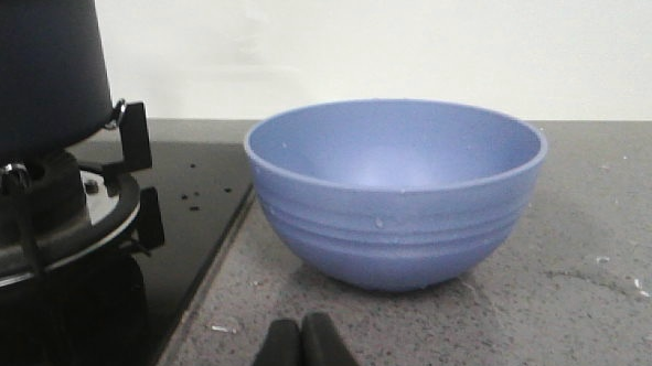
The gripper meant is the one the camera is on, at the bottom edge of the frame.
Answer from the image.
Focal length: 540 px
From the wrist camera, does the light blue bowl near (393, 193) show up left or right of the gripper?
I'm going with right.
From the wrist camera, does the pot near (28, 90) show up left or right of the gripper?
I'm going with left.
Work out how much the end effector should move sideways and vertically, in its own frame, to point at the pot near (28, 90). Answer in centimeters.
The gripper should go 13.3 centimeters left and 3.1 centimeters up.
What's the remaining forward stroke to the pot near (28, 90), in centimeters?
Around 17.4 centimeters to go.
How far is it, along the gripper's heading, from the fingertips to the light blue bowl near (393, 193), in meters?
It's 0.101 meters.
